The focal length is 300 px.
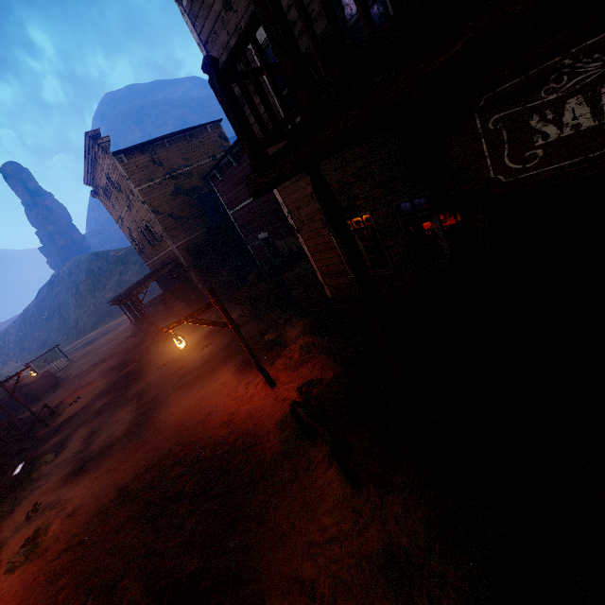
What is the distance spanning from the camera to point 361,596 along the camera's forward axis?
146 inches

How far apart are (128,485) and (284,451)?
16.1 ft

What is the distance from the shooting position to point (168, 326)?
307 inches

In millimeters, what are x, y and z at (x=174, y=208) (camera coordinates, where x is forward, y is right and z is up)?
(20250, -8575, 6296)

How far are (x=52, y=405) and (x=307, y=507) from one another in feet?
74.7

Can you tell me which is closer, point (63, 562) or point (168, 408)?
point (63, 562)

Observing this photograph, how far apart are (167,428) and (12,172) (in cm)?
10354

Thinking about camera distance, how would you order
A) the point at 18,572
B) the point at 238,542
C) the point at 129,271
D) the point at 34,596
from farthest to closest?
the point at 129,271 → the point at 18,572 → the point at 34,596 → the point at 238,542

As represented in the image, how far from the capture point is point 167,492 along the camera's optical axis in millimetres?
7113

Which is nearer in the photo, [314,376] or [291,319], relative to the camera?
[314,376]

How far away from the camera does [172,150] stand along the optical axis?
20.2 m

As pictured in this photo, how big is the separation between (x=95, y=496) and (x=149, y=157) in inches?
741

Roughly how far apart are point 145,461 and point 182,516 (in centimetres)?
322

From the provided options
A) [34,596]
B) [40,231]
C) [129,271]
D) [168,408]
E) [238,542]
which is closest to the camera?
[238,542]

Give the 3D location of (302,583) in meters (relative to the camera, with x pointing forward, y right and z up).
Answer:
(4.14, -0.01, -3.85)

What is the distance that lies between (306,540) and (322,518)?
0.37m

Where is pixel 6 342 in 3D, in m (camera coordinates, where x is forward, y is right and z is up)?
(69.69, -68.27, -9.26)

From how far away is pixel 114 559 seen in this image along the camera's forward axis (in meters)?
6.12

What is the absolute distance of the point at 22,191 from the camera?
7794 cm

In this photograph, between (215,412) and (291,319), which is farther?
(291,319)

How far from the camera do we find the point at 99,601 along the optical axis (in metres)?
5.44

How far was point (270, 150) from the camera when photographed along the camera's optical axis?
754cm

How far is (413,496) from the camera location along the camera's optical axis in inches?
174
